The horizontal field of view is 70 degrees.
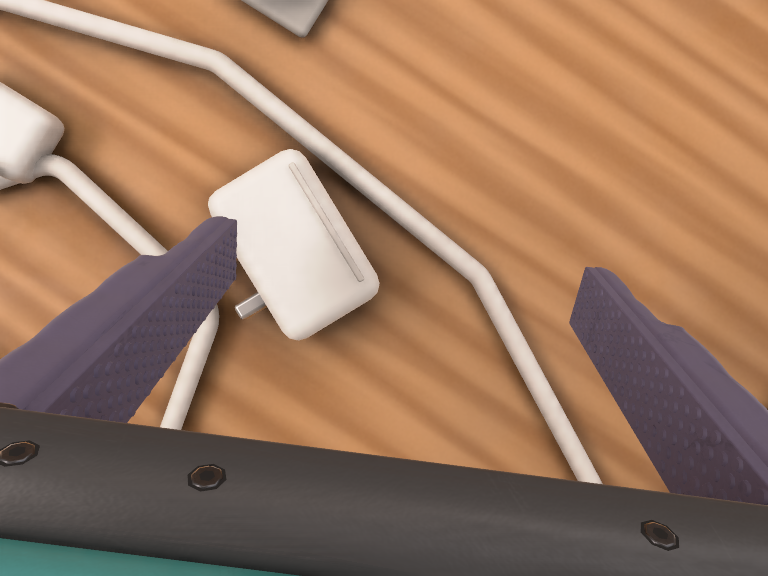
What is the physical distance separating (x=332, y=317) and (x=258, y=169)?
0.239 feet

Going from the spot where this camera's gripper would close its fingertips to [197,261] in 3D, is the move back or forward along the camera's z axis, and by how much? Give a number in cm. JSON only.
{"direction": "back", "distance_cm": 4.4}

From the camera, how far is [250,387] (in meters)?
0.271

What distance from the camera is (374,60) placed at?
0.269 m

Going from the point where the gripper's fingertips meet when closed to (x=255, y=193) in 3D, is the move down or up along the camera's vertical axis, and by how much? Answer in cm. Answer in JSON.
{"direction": "up", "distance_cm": 3.5}

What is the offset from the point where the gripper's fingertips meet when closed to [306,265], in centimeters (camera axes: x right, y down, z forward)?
(-4.3, -0.4, 3.4)

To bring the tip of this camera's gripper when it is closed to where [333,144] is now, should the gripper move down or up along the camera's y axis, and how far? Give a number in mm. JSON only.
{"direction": "up", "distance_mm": 62}

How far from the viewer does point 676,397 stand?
134 millimetres

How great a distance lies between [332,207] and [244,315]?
0.064 metres

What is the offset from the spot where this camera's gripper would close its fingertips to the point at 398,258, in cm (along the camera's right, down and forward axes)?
(-0.2, -0.9, 6.3)

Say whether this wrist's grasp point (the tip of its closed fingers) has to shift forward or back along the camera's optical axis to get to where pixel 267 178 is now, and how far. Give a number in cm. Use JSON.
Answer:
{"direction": "forward", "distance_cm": 3.3}

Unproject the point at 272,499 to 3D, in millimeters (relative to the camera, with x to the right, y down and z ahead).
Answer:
(-14, 26, 68)

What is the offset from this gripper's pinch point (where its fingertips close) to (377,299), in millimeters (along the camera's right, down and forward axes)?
(-12, 12, 63)

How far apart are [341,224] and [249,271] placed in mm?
46

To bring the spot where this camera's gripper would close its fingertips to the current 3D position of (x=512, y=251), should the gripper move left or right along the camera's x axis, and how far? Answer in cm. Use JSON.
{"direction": "right", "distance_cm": 5.4}

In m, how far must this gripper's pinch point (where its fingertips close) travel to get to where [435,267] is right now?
0.066

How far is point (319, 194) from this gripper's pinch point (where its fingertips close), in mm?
63

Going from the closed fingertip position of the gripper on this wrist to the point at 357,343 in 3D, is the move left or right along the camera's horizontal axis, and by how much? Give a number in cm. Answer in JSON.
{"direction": "left", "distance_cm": 2.2}

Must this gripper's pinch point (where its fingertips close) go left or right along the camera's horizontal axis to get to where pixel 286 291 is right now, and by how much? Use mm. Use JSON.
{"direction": "left", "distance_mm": 52}

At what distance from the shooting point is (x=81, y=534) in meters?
0.061
